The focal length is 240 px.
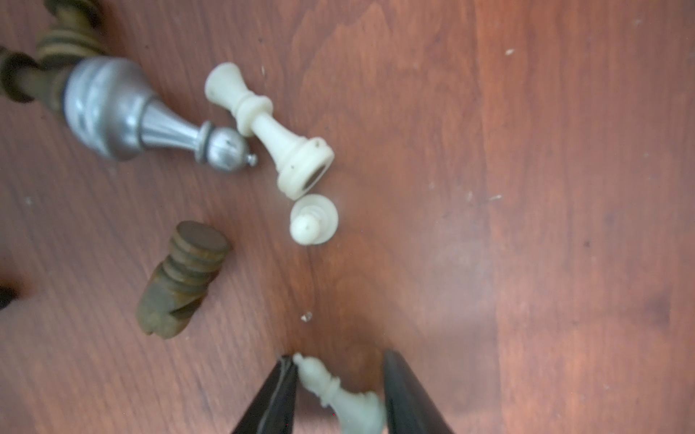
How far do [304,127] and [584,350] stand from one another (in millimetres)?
140

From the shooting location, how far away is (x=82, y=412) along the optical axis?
4.03 inches

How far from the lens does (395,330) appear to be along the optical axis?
9.7 centimetres

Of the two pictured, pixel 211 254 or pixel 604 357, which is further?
pixel 604 357

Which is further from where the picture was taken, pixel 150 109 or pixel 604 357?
pixel 604 357

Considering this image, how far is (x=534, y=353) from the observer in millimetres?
100

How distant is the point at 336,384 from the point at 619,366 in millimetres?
119

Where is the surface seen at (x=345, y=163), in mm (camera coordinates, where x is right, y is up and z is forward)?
(1, 18, 85)

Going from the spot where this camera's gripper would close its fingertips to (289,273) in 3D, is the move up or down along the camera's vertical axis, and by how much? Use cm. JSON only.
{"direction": "up", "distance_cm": 3.1}

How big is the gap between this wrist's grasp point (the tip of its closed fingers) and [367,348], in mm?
10

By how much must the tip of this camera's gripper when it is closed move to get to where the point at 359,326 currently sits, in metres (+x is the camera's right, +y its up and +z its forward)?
(0.006, 0.011, 0.001)

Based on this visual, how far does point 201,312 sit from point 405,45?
0.380ft

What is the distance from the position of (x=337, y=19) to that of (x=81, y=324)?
0.461ft

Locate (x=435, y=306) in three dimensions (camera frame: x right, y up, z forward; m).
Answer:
(0.036, -0.032, 0.095)

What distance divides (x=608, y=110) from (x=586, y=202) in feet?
0.098

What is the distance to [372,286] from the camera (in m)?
0.093

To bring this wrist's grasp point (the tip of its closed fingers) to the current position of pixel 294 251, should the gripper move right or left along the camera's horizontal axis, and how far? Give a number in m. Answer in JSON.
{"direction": "left", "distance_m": 0.019}

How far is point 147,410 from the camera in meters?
0.102

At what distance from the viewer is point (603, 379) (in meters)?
0.103

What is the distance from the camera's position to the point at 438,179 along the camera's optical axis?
0.087 m

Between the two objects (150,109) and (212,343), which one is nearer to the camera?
(150,109)

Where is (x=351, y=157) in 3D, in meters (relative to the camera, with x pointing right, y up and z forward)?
(0.003, 0.020, 0.085)

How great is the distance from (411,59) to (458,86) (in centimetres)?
1.8

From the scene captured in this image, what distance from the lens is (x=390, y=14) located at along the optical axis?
7.7cm

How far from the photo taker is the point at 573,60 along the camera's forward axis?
80mm
